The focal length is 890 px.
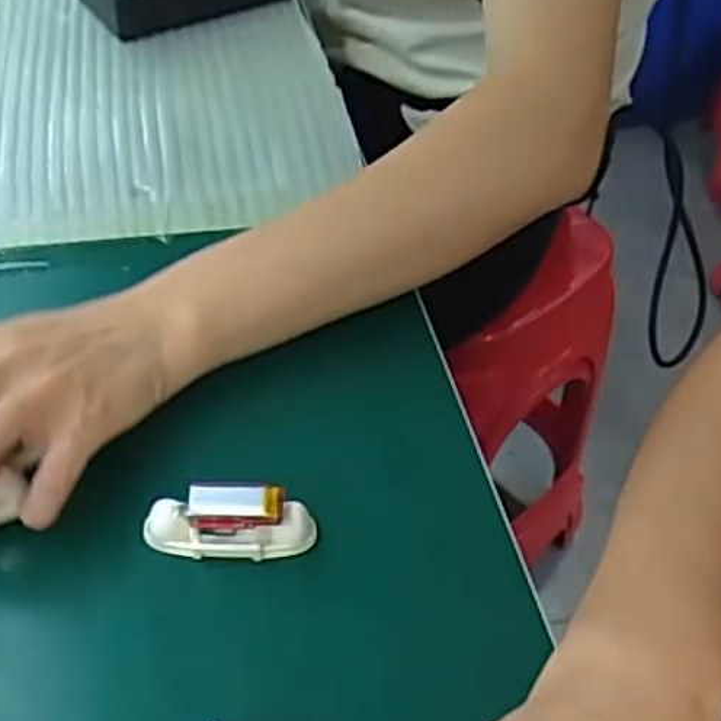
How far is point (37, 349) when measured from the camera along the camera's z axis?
1.083 ft

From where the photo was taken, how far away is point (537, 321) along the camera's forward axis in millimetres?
890

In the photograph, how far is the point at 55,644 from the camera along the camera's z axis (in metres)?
0.321

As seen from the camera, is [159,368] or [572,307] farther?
[572,307]

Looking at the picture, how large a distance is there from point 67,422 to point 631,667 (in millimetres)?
212

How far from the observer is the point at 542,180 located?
440mm

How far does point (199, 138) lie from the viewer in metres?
0.529

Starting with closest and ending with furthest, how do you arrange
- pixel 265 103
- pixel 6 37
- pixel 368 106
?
pixel 265 103
pixel 6 37
pixel 368 106

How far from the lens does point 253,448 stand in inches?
14.87

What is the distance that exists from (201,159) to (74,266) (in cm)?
10.8

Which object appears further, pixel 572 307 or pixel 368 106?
pixel 572 307

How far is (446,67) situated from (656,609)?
0.512 m

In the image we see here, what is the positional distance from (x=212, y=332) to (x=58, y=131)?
0.750ft

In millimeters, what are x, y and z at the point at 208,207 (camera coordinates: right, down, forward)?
(-83, -81, 487)

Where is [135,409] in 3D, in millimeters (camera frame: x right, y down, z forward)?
(-91, 20, 352)

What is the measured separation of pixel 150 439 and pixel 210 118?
0.820 feet

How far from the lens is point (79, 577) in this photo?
1.107 feet

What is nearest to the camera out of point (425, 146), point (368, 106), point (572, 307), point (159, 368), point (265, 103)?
point (159, 368)

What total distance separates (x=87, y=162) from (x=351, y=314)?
0.194m

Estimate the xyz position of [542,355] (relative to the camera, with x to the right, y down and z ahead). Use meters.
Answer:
(0.182, -0.002, 0.922)

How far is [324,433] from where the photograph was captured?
38.9 centimetres

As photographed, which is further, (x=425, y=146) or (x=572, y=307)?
(x=572, y=307)

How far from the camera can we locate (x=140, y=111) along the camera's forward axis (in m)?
0.550
